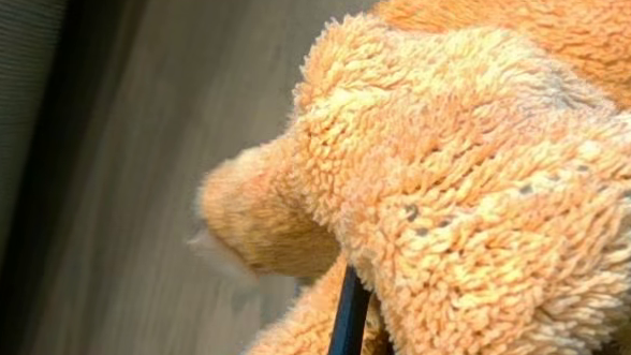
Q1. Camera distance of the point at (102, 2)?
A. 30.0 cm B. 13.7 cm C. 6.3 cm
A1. A

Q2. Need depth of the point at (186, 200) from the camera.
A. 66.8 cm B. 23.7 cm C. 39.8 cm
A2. B

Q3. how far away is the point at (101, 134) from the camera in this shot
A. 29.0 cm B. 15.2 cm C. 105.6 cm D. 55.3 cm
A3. A

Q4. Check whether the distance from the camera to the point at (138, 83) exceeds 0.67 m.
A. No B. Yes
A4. A

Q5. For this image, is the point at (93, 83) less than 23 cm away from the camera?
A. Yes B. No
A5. B

